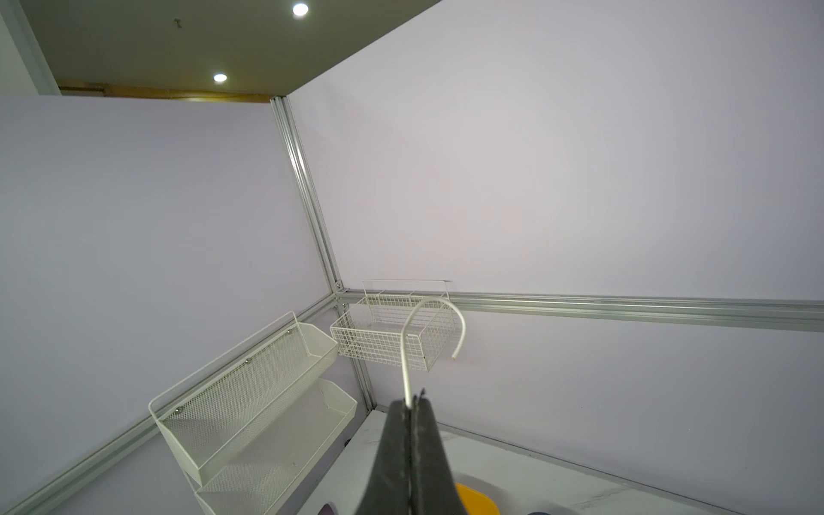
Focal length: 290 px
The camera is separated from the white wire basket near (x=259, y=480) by 66.0 centimetres.
